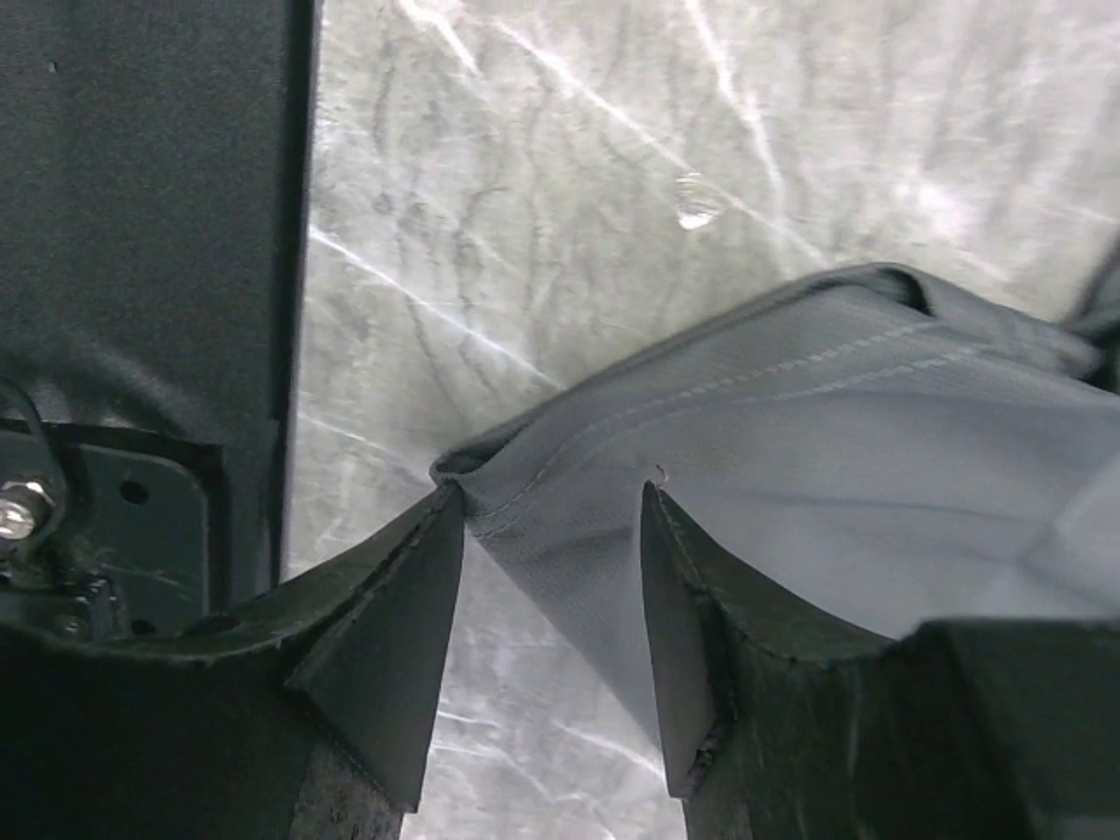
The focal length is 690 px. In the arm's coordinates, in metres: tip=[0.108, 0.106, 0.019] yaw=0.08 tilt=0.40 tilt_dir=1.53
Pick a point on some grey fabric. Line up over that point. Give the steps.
Grey fabric: at (896, 441)
Spot straight below the gripper: (548, 483)
Error right in the picture ≈ 0.077 m
Error up in the picture ≈ 0.009 m
Picture right, in the arm's axes = (cos(yaw), sin(yaw)) = (cos(0.08), sin(0.08)) = (0.997, 0.080)
Picture up, in the arm's axes = (-sin(yaw), cos(yaw)) = (-0.080, 0.997)
Move = error right · picture right + error up · picture up = 0.077 · (0.997, 0.080) + 0.009 · (-0.080, 0.997) = (0.076, 0.015) m
New position = tip + move = (0.108, 0.106) + (0.076, 0.015) = (0.184, 0.121) m
Length of the move = √(0.076² + 0.015²) = 0.077 m
Lined up already (within 0.02 m)? 0.077 ≥ 0.02, so no
